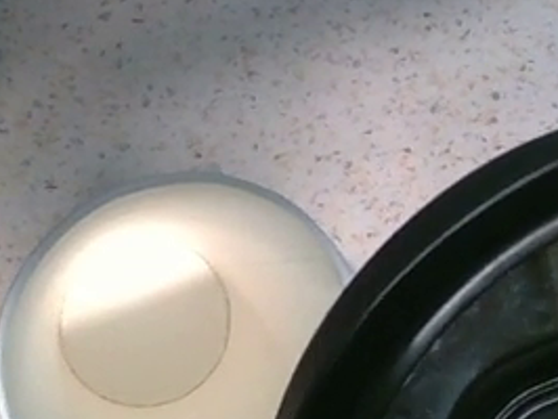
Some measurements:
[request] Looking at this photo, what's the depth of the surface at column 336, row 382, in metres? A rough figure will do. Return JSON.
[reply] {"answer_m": 0.08}
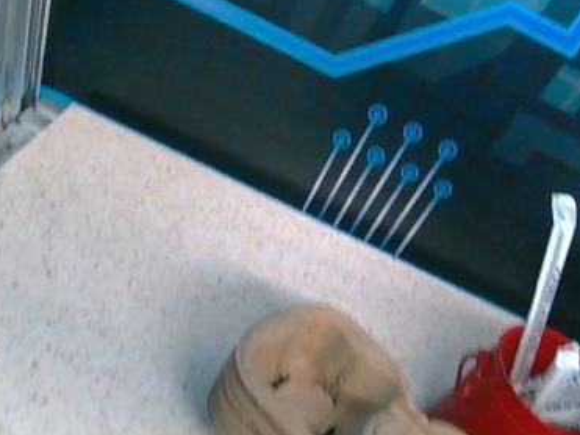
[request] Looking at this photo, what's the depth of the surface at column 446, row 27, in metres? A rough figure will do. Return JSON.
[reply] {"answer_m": 0.51}
